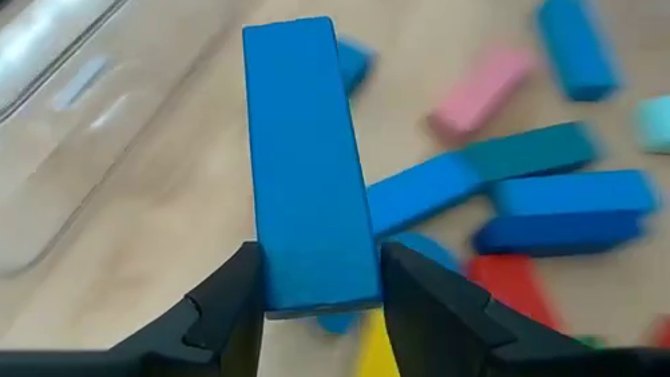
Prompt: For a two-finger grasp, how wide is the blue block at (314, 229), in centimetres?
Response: roughly 2.8 centimetres

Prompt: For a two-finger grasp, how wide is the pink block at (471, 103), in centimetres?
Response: roughly 2.4 centimetres

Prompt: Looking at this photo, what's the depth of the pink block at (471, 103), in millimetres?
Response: roughly 239 millimetres

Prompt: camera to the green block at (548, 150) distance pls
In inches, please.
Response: roughly 8.9 inches

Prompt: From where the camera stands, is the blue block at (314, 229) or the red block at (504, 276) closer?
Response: the blue block

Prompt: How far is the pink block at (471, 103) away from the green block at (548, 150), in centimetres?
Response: roughly 4.6 centimetres

